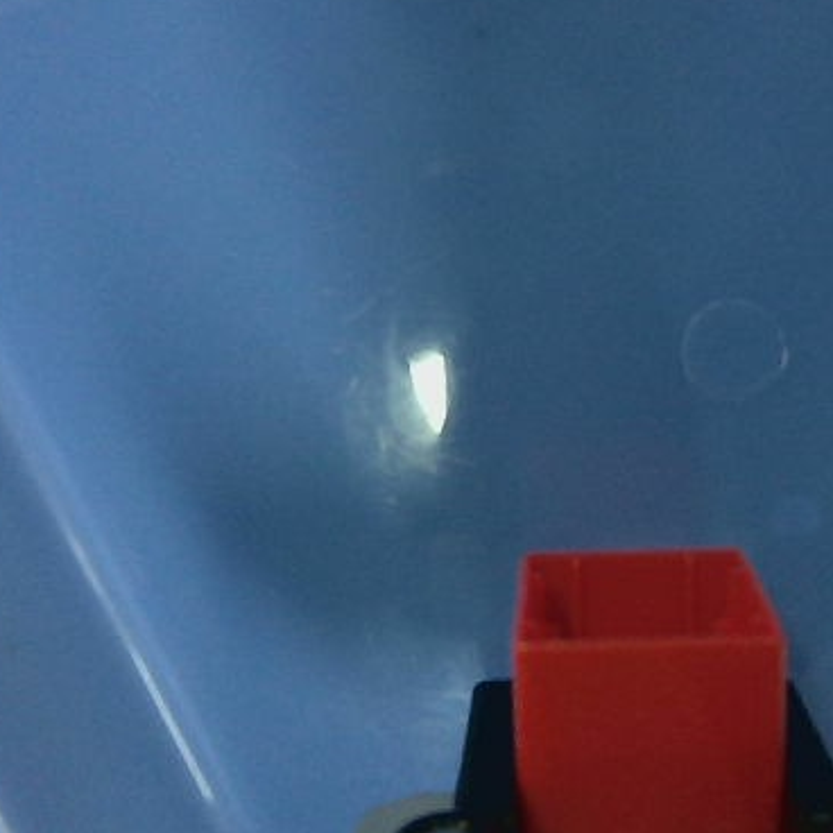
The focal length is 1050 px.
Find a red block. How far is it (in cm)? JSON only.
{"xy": [648, 653], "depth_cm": 12.2}
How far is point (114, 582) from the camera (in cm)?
17.0
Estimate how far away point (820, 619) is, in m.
0.175
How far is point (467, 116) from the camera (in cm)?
16.0
